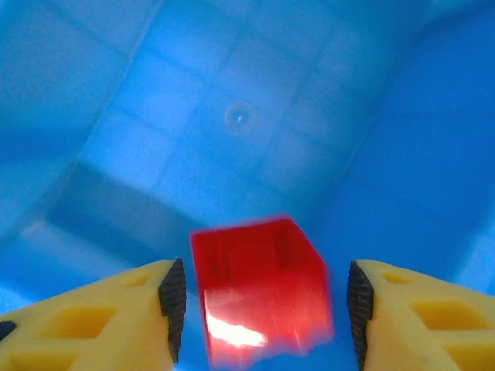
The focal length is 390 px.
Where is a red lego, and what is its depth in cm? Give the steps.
Location: (262, 273)
Edge pixels: (201, 301), (327, 281)
Span in pixels = sqrt((327 - 201)^2 + (301 - 281)^2) = 128 px
Physical span ≈ 3.2 cm
Distance from the camera = focal length * physical span / span in pixels = 390 * 3.2 / 128 = 9.8 cm
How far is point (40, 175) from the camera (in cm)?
15.8
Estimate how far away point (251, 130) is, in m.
0.201
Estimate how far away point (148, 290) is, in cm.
7.4
